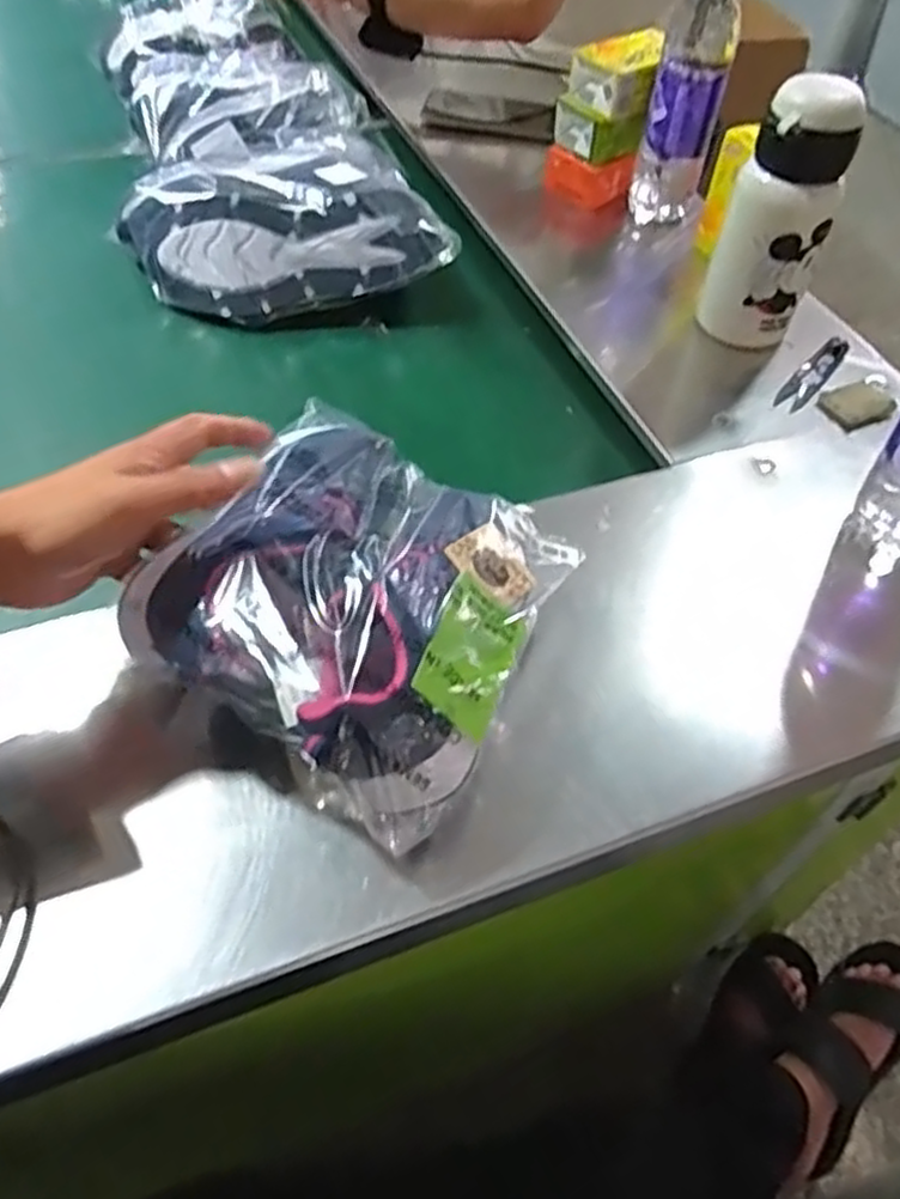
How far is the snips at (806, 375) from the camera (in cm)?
71.7
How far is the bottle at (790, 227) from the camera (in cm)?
67.1
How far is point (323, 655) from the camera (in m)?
0.42
